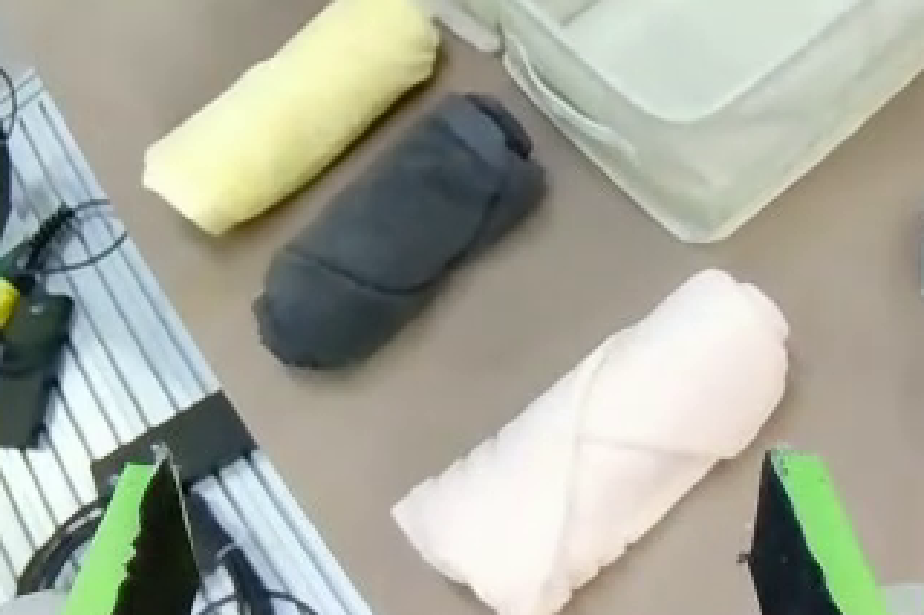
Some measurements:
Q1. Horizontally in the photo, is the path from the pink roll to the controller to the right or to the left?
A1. left

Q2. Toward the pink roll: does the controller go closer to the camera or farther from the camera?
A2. closer

